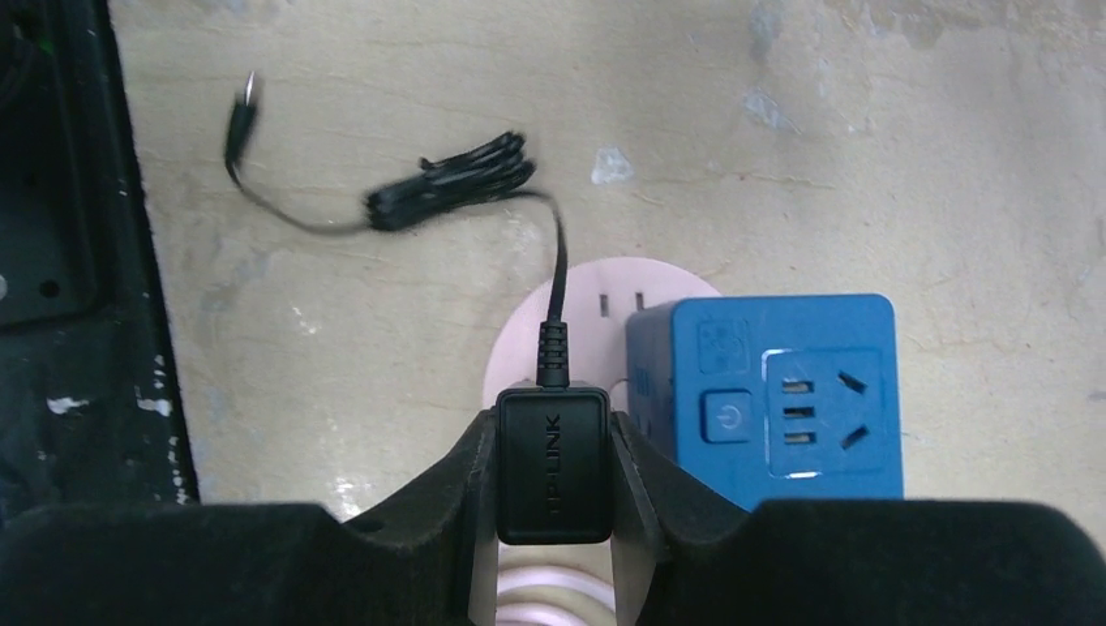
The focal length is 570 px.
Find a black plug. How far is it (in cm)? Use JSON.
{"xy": [554, 420], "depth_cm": 12.6}
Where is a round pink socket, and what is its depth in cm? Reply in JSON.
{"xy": [620, 286], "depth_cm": 22.7}
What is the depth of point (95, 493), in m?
0.204
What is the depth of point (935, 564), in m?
0.032
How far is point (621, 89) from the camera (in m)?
0.232
